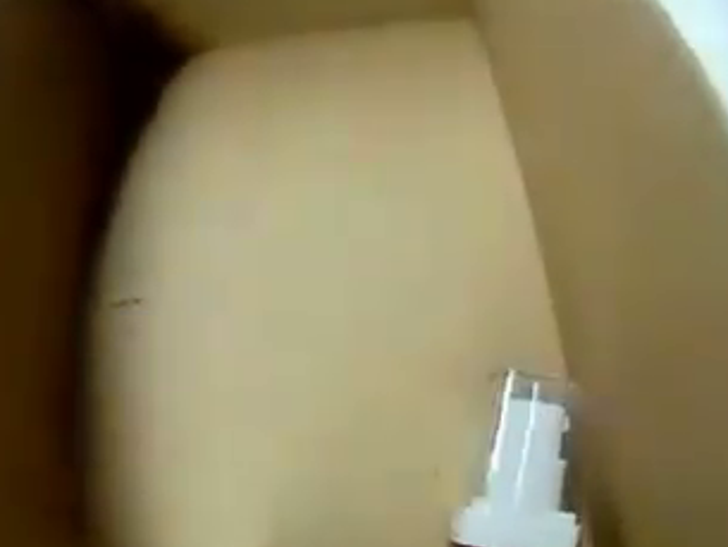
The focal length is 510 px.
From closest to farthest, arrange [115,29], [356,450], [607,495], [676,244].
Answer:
[676,244] → [607,495] → [356,450] → [115,29]

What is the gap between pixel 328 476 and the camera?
123mm

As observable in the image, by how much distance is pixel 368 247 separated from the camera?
0.148 metres

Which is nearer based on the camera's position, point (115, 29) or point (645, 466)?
point (645, 466)

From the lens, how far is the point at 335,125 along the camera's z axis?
0.552 feet

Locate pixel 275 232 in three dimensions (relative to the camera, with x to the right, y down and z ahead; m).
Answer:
(-0.027, -0.013, 0.152)

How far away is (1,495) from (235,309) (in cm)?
8.6

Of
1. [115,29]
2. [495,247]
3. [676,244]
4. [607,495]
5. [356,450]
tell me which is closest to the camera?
[676,244]

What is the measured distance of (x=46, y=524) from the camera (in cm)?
10.9

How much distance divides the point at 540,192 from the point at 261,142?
9.3cm

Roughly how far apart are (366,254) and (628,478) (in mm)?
94

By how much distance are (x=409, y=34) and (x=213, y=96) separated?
79 mm

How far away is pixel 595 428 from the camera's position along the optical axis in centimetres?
11.2

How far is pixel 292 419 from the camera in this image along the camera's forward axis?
130 mm

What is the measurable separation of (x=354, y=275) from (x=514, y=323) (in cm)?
4.7

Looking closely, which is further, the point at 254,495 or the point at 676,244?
the point at 254,495

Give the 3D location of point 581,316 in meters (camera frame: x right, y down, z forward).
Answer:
(0.054, 0.010, 0.117)

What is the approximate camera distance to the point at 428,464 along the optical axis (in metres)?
0.122

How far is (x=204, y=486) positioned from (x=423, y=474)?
2.38 inches

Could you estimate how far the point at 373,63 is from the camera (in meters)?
0.181

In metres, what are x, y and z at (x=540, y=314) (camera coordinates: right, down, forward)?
(0.050, 0.011, 0.136)

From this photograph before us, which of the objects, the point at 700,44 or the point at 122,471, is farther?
the point at 700,44

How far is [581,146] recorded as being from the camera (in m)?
0.105
